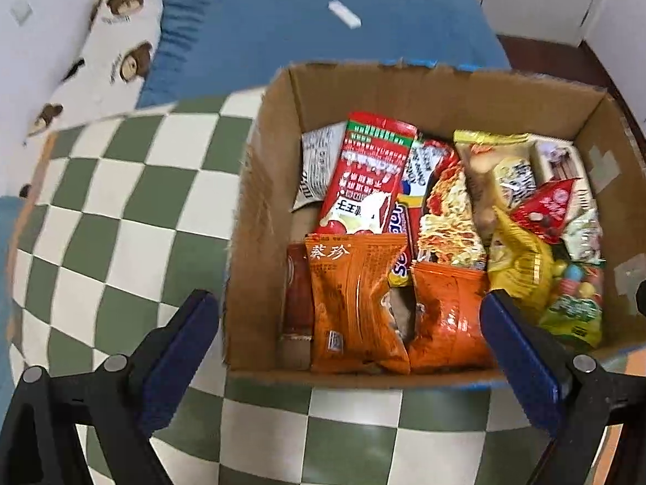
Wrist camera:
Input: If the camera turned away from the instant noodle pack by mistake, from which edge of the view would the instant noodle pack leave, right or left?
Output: right
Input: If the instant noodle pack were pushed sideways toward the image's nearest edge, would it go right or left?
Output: right
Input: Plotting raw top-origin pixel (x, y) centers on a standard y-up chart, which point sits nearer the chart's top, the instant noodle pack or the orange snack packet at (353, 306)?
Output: the orange snack packet
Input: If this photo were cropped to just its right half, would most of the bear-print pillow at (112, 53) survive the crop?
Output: no
